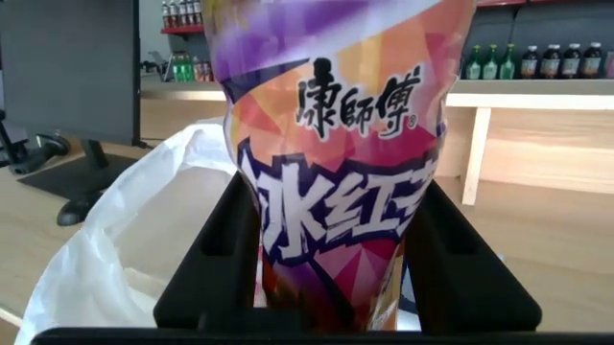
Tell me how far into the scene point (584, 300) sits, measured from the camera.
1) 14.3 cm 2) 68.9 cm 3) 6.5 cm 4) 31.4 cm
4)
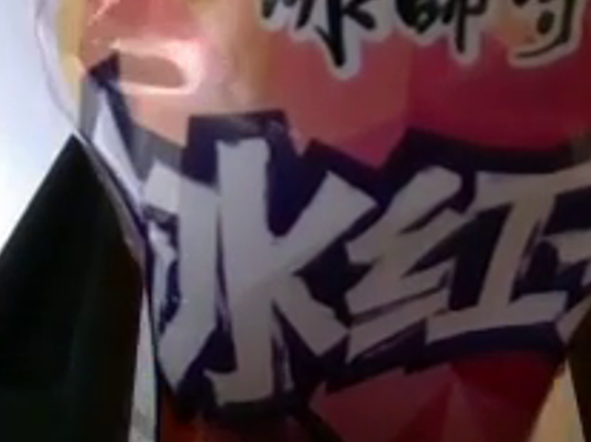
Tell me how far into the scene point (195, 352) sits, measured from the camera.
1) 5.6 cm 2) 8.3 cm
2)
